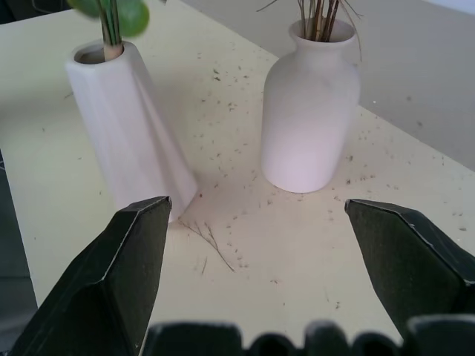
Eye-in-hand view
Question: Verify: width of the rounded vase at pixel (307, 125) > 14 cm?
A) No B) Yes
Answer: A

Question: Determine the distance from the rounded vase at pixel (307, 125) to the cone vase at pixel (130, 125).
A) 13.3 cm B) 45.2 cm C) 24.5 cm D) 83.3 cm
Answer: A

